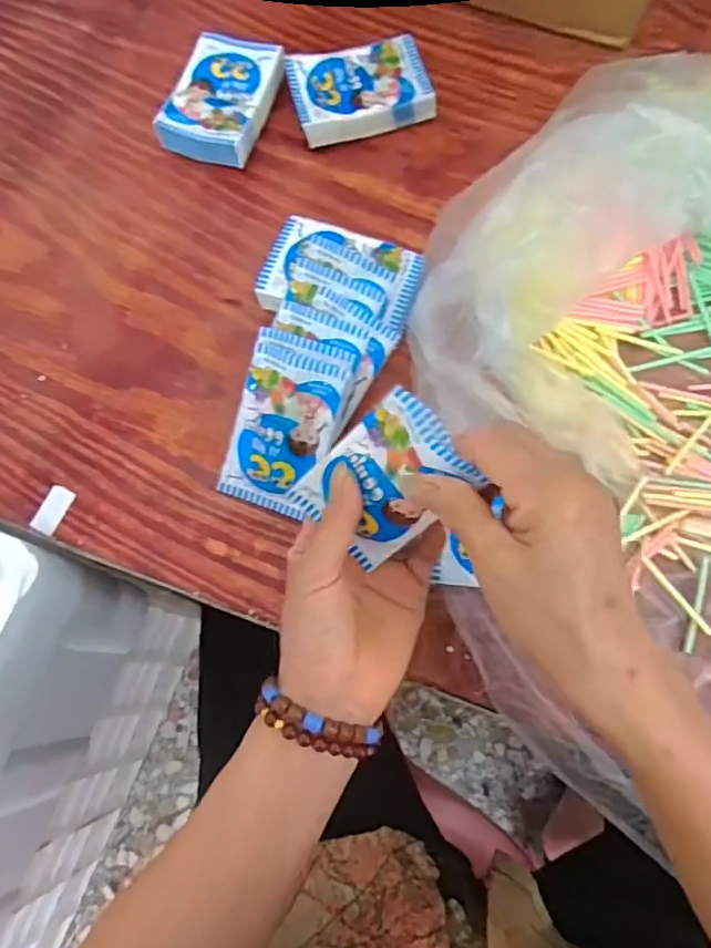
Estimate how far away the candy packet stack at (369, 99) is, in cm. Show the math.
Edge pixels: (293, 104), (429, 78)
Real size ≈ 11.2 cm
Size in pixels = sqrt((429 - 293)^2 + (104 - 78)^2) = 138 px
Focal length ≈ 630 px
Distance from the camera = focal length * real size / size in pixels = 630 * 11.2 / 138 = 51.1 cm
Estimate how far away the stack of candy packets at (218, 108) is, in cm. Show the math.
Edge pixels: (242, 40), (195, 161)
Real size ≈ 10.5 cm
Size in pixels = sqrt((242 - 195)^2 + (161 - 40)^2) = 130 px
Distance from the camera = focal length * real size / size in pixels = 630 * 10.5 / 130 = 50.9 cm
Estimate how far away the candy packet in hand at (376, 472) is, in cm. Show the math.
Edge pixels: (310, 517), (425, 404)
Real size ≈ 8.3 cm
Size in pixels = sqrt((425 - 310)^2 + (517 - 404)^2) = 161 px
Distance from the camera = focal length * real size / size in pixels = 630 * 8.3 / 161 = 32.5 cm
